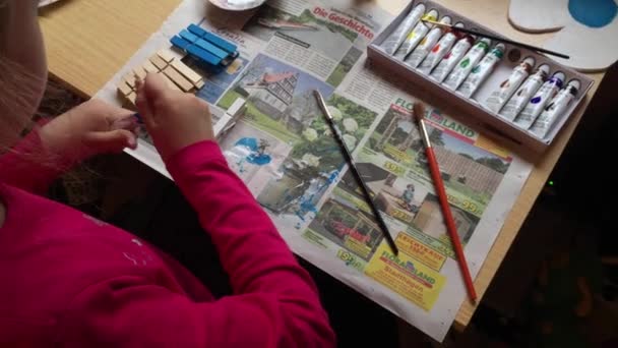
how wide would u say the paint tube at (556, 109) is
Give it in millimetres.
16 millimetres
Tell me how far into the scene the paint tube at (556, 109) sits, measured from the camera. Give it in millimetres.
771 millimetres
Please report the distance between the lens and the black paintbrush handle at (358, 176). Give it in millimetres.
772 millimetres
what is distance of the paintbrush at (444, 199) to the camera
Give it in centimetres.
75 centimetres
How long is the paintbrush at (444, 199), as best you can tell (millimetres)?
181 millimetres
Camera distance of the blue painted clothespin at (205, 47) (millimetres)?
832 millimetres
